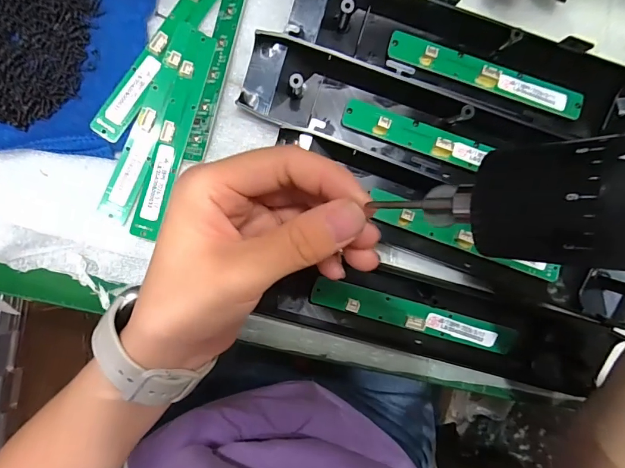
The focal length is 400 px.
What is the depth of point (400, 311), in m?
0.260
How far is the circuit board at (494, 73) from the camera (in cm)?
26.9
